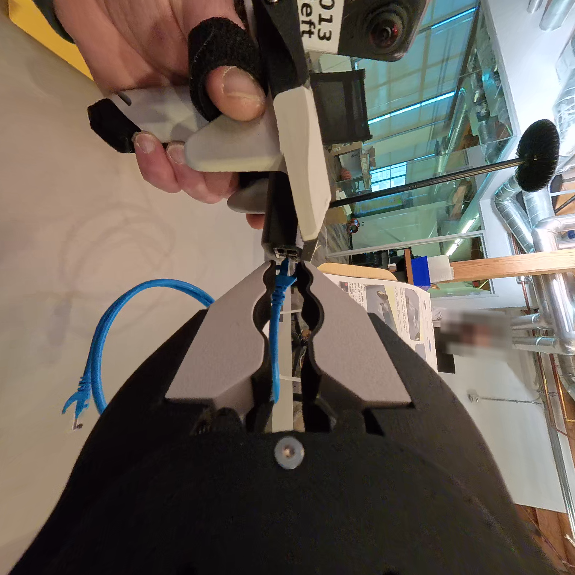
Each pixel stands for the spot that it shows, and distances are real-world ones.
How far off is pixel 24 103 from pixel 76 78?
0.247ft

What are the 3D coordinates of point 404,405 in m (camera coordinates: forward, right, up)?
(0.063, 0.031, -0.031)

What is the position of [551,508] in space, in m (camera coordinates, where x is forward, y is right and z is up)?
(3.238, 3.543, -2.961)

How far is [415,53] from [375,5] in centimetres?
615.6

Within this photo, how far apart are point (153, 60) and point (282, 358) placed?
650 millimetres

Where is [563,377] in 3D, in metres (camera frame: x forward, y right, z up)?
(2.645, 3.030, -0.984)

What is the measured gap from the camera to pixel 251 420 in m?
0.268

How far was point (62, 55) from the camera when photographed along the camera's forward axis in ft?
0.819

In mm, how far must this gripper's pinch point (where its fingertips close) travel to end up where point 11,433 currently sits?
263

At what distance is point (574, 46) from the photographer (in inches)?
87.97

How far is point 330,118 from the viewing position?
122.4 cm

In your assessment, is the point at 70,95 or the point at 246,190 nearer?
the point at 246,190

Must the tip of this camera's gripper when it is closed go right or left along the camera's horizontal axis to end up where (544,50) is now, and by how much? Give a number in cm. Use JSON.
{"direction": "right", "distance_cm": 271.7}

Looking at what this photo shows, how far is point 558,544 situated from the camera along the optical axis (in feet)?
13.573

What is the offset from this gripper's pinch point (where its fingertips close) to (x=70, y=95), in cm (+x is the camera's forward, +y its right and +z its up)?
(10.6, -23.3, 19.2)

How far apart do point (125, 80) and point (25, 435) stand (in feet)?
0.923

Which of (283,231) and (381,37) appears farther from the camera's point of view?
(381,37)

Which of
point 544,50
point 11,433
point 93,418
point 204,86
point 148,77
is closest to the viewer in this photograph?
point 204,86

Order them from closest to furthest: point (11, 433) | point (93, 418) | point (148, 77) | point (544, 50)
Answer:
point (148, 77) → point (11, 433) → point (93, 418) → point (544, 50)

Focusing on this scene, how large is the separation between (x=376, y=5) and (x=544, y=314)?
3583 millimetres

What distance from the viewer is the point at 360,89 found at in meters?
1.253

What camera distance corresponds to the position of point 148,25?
0.376 ft

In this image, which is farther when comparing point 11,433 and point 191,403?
point 11,433

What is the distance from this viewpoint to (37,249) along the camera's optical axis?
8.71 inches

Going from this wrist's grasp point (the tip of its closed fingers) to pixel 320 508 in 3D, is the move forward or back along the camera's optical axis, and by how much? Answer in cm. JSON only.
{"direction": "back", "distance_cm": 11.0}

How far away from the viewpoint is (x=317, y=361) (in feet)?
0.242
